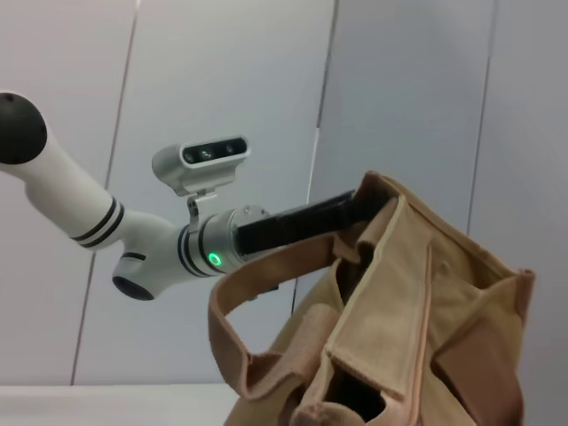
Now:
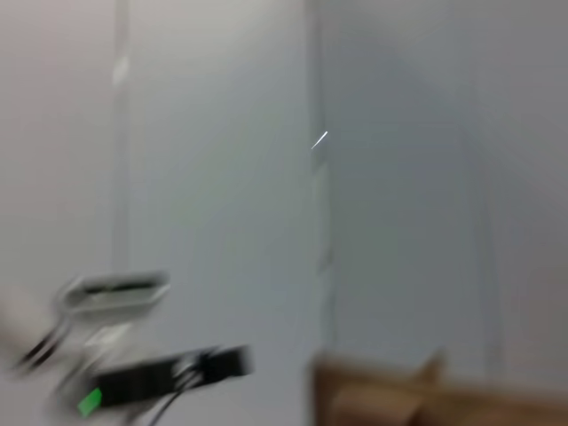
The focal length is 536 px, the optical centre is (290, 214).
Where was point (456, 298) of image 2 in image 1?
hidden
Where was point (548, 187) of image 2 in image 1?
[530, 173]
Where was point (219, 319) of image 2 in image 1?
hidden
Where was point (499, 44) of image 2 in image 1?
[506, 30]
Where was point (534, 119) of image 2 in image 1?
[528, 107]
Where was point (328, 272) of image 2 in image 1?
hidden
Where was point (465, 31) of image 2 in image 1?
[475, 12]
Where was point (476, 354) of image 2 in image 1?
hidden
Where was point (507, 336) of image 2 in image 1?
hidden
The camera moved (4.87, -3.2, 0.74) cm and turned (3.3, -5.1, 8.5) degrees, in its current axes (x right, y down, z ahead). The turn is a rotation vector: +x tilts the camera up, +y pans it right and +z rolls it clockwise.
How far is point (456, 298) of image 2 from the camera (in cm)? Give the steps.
Match in image 1: hidden, so can't triangulate
Depth ~ 81.7 cm
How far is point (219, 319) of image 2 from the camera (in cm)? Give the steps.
Match in image 1: hidden, so can't triangulate
Depth ~ 88.9 cm
